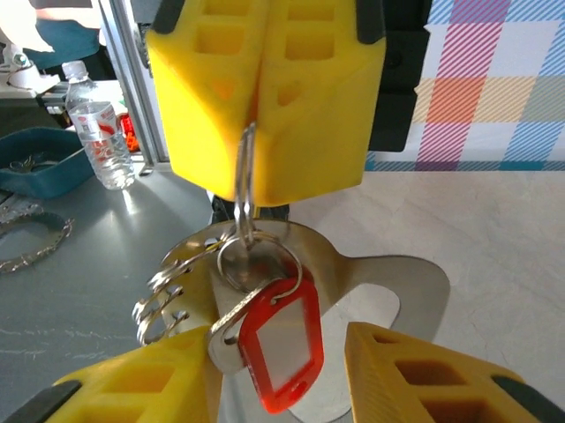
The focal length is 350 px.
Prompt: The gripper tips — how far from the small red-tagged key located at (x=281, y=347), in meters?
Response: 0.004 m

